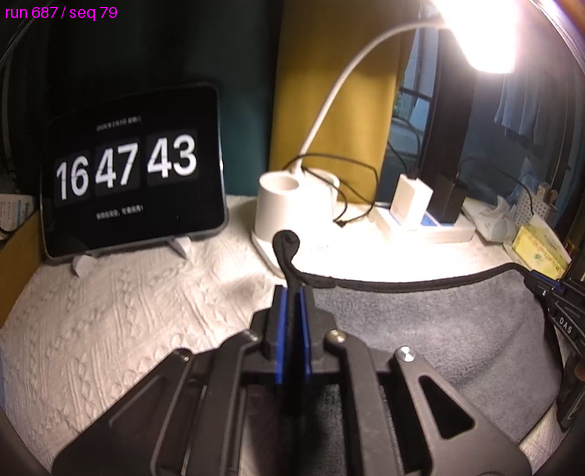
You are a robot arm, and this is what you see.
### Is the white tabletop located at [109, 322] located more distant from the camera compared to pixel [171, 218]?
no

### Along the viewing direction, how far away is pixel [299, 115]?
9.2 inches

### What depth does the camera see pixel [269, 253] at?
8.9 inches

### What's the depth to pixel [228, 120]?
9.8 inches

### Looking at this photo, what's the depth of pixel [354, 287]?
5.6 inches

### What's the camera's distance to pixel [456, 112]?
12.5 inches

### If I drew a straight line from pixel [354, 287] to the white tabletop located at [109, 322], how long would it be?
8.0 inches

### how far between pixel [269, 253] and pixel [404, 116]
17.8 inches

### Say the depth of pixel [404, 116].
16.5 inches

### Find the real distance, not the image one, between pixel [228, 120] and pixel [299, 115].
3.6 inches

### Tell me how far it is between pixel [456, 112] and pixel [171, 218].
21.2 inches

